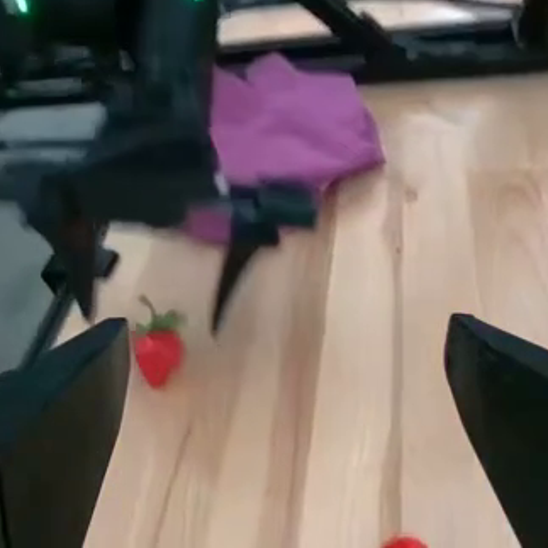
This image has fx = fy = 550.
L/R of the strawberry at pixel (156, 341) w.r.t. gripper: Left.
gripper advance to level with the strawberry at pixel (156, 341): 0.194 meters.
